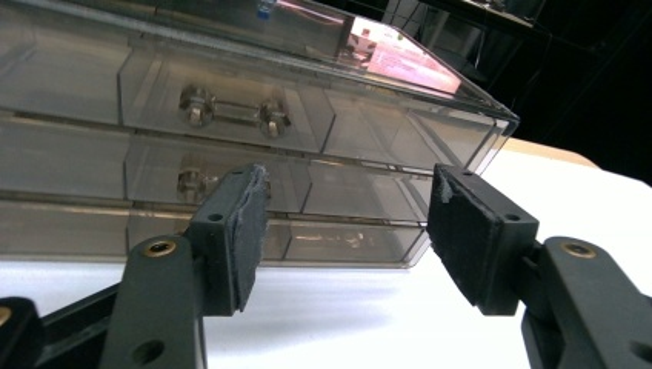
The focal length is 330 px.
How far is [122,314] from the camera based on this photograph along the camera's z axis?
0.053 metres

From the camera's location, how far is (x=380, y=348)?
155mm

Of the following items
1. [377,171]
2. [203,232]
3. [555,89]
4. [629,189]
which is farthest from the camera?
[555,89]

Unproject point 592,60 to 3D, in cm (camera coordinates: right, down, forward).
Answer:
(82.6, -38.5, 102.6)

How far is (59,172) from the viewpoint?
11.5 centimetres

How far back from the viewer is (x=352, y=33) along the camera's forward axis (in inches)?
8.48

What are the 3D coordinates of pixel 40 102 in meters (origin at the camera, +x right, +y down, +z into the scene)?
(-0.086, -0.025, 0.100)

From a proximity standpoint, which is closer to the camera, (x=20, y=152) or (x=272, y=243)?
(x=20, y=152)

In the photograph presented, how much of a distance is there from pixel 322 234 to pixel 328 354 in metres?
0.053

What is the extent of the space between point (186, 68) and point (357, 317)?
0.132 metres

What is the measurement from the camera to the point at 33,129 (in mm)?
104

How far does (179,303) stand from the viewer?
0.055 m

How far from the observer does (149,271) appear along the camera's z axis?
0.062 metres

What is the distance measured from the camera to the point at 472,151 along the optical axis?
151 millimetres

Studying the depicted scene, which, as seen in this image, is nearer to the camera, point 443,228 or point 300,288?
point 443,228

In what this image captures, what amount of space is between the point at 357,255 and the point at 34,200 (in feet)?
0.462

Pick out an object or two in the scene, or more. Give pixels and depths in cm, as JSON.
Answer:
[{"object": "drawer knob", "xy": [196, 102], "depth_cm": 10.4}]

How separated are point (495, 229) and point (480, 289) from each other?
0.054 ft
